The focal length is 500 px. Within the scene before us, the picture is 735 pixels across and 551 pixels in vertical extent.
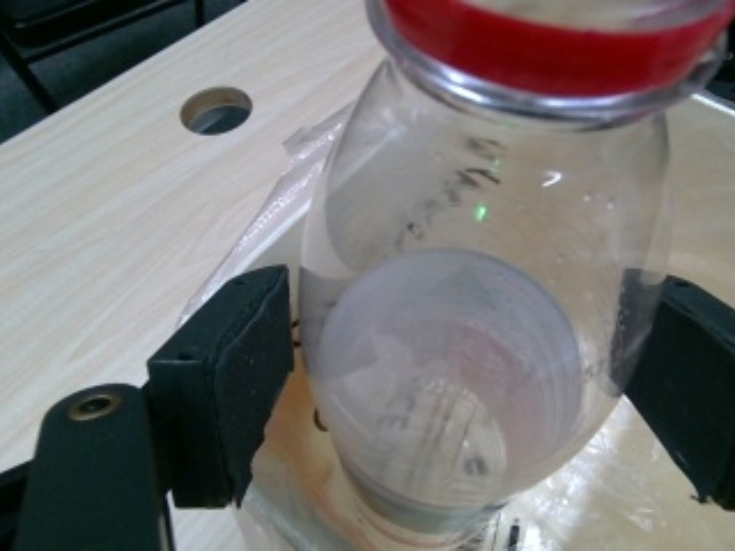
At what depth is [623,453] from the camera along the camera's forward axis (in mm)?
217

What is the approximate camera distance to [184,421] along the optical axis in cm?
7.1

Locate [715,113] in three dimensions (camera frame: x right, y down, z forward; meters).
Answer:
(0.102, -0.048, 0.137)

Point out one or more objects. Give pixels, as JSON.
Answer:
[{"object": "bottle", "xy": [478, 230]}, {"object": "red label", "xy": [552, 40]}]

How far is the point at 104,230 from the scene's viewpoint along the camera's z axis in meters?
0.310

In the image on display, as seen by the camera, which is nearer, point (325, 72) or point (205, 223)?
point (205, 223)

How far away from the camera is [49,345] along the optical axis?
27.1 cm

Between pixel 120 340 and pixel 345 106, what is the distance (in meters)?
0.208

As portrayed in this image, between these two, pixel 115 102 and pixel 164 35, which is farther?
pixel 164 35

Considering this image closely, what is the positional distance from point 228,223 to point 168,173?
0.201 ft

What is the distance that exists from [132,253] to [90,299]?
3.3 centimetres

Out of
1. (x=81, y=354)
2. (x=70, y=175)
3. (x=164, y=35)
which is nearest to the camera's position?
(x=81, y=354)

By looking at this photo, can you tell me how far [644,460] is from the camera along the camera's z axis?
215 millimetres

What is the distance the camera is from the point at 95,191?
0.326m

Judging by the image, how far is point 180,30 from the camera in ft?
4.669

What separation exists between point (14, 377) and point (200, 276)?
0.099 meters

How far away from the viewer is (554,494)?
0.692ft

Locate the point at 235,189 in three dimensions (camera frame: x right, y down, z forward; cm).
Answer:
(-8.1, -5.4, 32.1)
